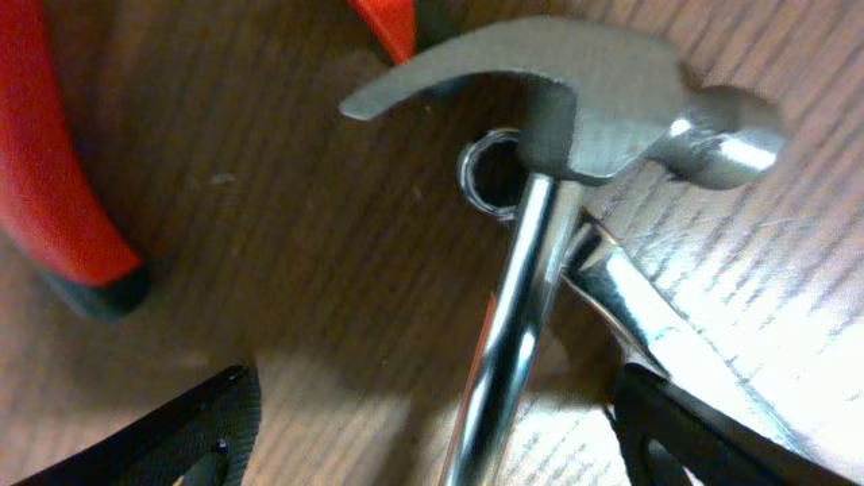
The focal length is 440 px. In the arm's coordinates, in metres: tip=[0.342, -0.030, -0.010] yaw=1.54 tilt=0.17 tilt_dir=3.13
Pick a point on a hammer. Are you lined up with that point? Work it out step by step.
Hammer: at (616, 114)
Spot straight below the gripper: (427, 393)
Gap right in the image ≈ 0.027 m
Gap up in the image ≈ 0.059 m
Image right, in the arm's axes = (cos(yaw), sin(yaw)) = (cos(1.54), sin(1.54)) = (0.031, 1.000)
Image up, in the arm's axes = (-sin(yaw), cos(yaw)) = (-1.000, 0.031)
Move = gap right * image right + gap up * image up = 0.027 * (0.031, 1.000) + 0.059 * (-1.000, 0.031) = (-0.058, 0.029) m
Goal = tip + move = (0.342, -0.030) + (-0.058, 0.029) = (0.284, -0.001) m
Distance to move = sqrt((-0.058)^2 + 0.029^2) = 0.065 m
Lined up (within 0.02 m)? 0.065 >= 0.02, so no
